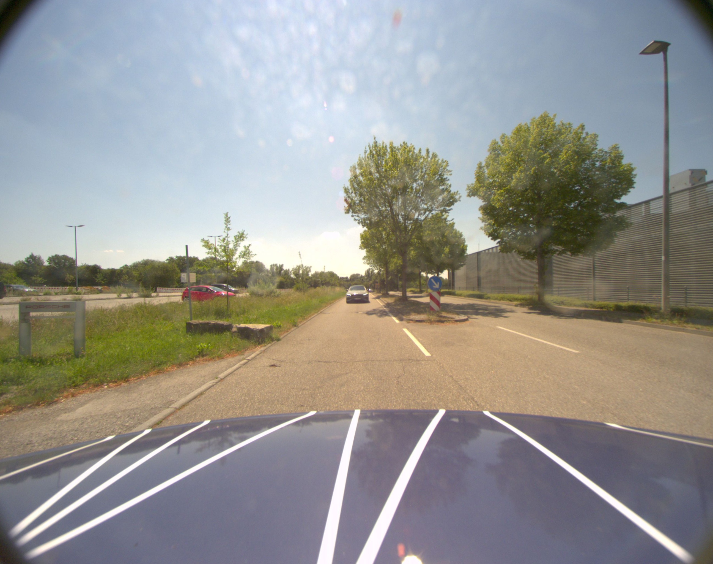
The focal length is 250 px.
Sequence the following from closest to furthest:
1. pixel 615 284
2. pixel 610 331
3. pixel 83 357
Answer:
pixel 83 357
pixel 610 331
pixel 615 284

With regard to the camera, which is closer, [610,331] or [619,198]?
[610,331]

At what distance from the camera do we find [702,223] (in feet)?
49.5

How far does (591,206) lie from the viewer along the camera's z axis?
10.7 metres

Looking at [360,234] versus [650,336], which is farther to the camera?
[360,234]

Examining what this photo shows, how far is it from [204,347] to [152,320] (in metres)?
4.72

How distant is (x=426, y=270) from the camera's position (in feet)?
115

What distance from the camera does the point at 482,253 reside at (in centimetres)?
4318

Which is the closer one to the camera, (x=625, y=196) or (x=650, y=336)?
(x=650, y=336)

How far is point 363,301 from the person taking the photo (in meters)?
21.3

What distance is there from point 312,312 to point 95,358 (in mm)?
9209

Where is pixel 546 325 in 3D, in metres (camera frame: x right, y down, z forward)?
(6.33, 1.34, 8.40)

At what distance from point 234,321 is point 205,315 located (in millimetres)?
1725

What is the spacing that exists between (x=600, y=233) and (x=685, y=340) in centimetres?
698

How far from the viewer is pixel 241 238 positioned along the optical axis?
38.2 ft

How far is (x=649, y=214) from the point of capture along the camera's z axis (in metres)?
18.0

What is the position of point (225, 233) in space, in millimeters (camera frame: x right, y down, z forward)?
(-6153, -2400, 11642)

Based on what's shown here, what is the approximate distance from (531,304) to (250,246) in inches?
568

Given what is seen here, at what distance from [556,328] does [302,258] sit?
23.1m

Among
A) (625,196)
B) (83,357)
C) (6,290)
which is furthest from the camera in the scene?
(6,290)

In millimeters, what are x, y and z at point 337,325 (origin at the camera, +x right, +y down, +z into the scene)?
(-815, 1623, 10085)

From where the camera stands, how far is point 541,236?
12.8m

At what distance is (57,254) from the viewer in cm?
7189
